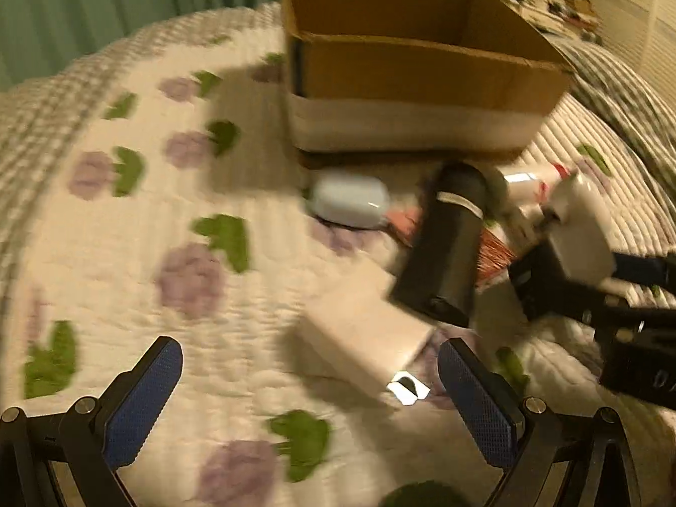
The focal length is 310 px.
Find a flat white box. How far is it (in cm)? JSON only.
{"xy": [366, 339], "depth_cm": 12.8}
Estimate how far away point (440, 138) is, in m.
0.204
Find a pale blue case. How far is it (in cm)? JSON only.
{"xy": [351, 202], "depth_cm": 19.1}
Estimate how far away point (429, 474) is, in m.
0.082
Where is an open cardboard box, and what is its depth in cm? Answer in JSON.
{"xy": [422, 74], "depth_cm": 15.1}
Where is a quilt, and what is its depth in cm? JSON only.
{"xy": [146, 259], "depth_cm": 16.3}
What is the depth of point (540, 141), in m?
0.241
